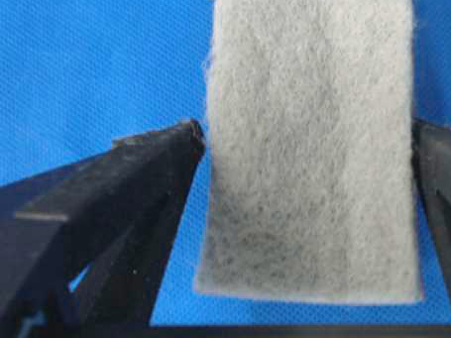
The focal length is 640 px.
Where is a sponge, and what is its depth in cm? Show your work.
Pixel: (291, 26)
Edge pixels: (207, 97), (410, 97)
Size in the image = 410 − 207 = 203 px
True size ≈ 5.1 cm
Distance from the camera = focal length × true size / size in the image = 640 × 5.1 / 203 = 16.1 cm
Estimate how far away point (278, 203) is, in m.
0.161
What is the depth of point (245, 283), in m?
0.161
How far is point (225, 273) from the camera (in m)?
0.161
